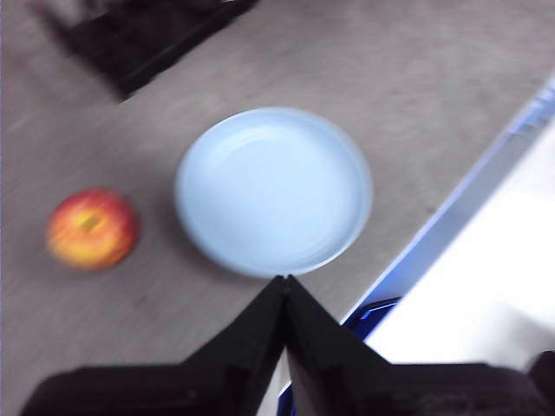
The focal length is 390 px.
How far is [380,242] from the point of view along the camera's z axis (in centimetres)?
41.3

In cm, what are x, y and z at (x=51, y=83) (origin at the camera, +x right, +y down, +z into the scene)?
(-28.8, -15.5, 49.0)

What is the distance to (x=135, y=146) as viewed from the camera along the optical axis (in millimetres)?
457

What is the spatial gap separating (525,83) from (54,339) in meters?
0.607

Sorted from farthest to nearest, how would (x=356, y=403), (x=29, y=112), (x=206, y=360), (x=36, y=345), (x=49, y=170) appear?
1. (x=29, y=112)
2. (x=49, y=170)
3. (x=36, y=345)
4. (x=206, y=360)
5. (x=356, y=403)

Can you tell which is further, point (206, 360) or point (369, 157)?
point (369, 157)

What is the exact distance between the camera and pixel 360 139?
0.464 metres

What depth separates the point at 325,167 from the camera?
1.446 feet

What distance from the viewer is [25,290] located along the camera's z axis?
389 mm

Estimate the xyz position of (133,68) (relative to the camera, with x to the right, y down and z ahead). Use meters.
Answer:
(-0.179, -0.166, 0.469)

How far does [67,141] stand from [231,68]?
216 mm

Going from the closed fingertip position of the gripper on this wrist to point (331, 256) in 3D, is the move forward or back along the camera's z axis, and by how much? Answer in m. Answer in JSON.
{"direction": "forward", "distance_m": 0.261}

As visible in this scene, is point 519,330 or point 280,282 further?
point 519,330

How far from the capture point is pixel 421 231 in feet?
1.371

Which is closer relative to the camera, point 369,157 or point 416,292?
point 416,292

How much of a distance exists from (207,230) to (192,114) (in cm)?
15.7

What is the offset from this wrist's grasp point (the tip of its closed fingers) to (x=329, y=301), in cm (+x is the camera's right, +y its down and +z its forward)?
(4.3, 6.2, 26.5)

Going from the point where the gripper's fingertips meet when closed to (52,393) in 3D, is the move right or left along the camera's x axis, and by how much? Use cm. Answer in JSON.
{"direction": "left", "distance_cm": 3.2}

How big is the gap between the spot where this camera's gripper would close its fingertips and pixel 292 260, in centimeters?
27.5

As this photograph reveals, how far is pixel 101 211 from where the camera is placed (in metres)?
0.368

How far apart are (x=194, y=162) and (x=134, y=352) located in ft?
0.648

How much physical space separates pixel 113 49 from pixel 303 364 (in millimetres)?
493

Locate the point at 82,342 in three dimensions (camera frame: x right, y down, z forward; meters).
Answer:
(-0.188, 0.126, 0.371)

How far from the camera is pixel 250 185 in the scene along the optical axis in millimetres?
432

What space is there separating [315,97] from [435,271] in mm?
248

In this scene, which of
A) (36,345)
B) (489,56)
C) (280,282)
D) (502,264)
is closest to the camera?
(280,282)

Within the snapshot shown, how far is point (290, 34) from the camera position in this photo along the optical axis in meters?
0.529
